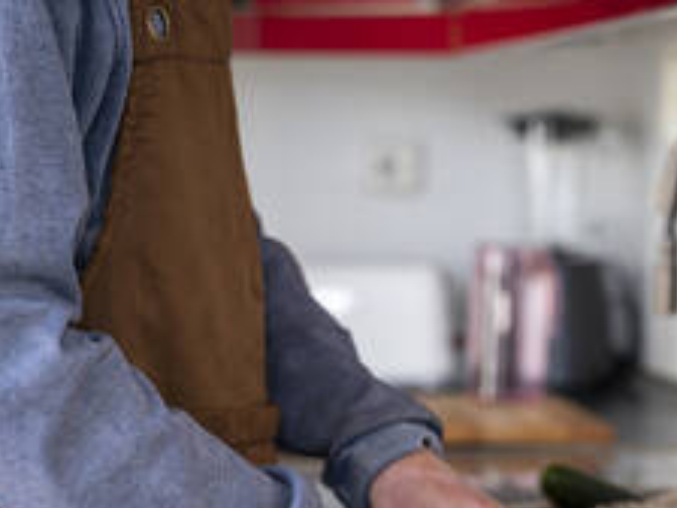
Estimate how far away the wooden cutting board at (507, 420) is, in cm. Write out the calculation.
Edge pixels: (437, 420), (605, 421)
Physical size ≈ 26.7 cm
Size in the image = √((605 − 437)² + (421 − 420)²) = 168 px
Focal length ≈ 1960 px
Depth = focal length × physical size ÷ size in the image = 1960 × 26.7 ÷ 168 = 311.5 cm
